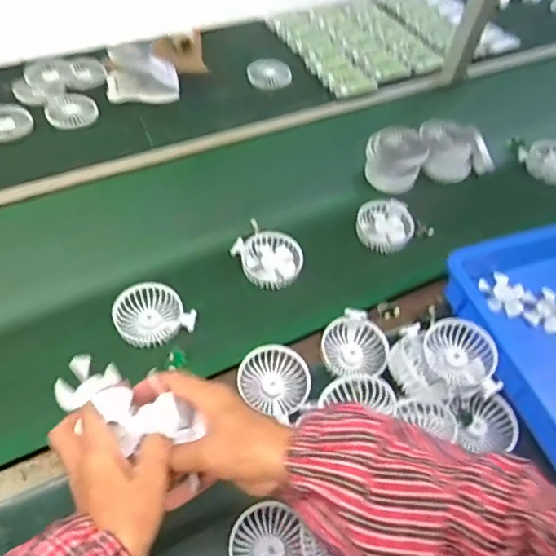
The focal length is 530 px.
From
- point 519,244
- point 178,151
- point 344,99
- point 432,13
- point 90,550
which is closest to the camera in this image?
point 90,550

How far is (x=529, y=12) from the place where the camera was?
1.253m

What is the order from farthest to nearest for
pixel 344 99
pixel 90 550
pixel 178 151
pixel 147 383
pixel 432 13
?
pixel 432 13 > pixel 344 99 > pixel 178 151 > pixel 147 383 > pixel 90 550

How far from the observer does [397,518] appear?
34.3 cm

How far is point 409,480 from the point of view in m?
0.351

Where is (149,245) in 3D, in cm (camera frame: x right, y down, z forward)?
(-20.9, -5.2, 86.0)

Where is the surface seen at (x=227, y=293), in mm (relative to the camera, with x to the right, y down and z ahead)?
(-83, 26, 877)

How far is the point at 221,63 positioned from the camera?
1044 mm

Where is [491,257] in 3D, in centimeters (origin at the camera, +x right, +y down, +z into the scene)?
(31.8, -3.1, 78.9)

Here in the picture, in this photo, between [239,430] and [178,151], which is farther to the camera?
[178,151]

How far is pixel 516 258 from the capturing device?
0.800m

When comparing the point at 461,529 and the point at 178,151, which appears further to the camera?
the point at 178,151

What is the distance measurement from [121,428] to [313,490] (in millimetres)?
156

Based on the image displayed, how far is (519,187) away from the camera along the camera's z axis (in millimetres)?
983

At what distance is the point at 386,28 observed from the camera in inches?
47.01

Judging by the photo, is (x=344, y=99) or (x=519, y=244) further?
(x=344, y=99)

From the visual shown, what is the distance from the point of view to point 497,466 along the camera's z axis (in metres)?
0.365

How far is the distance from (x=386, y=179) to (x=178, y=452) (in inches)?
25.14

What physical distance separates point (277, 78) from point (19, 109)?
481 mm

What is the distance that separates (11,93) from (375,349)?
0.782 metres

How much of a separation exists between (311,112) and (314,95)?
50mm

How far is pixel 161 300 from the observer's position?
71.3 cm

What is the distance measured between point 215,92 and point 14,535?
2.660ft
